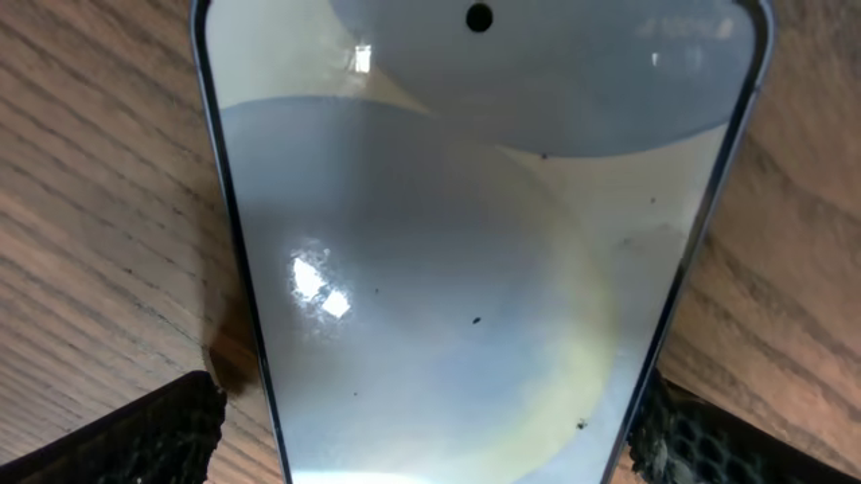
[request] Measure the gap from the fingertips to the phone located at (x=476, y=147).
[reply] Estimated at 6 cm.
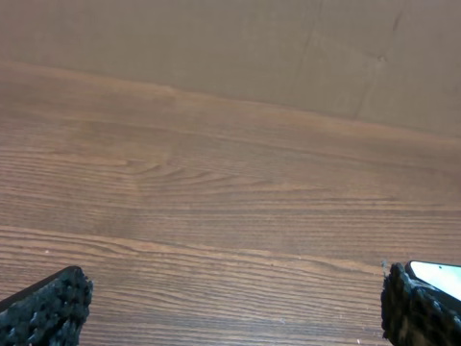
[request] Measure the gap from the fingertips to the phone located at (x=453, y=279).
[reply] Estimated at 33 cm.
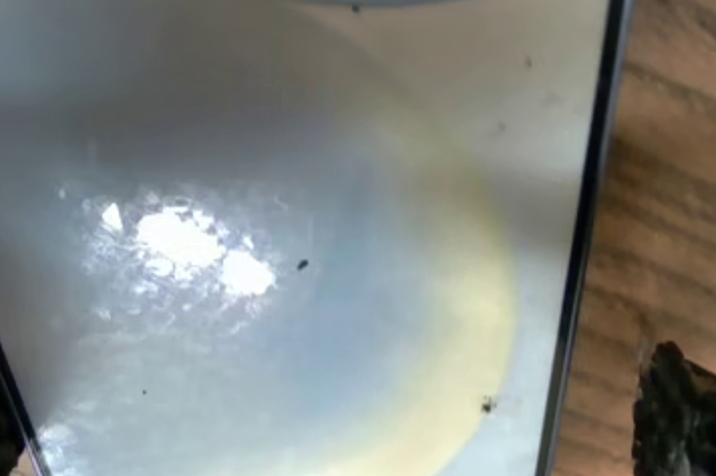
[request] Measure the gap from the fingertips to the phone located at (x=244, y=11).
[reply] Estimated at 6 cm.
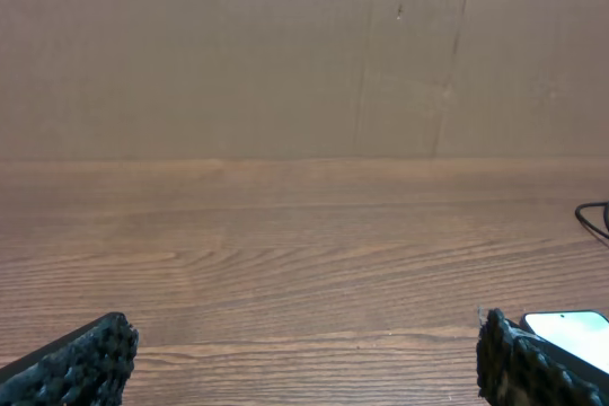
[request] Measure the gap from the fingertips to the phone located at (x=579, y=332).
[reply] Estimated at 32 cm.
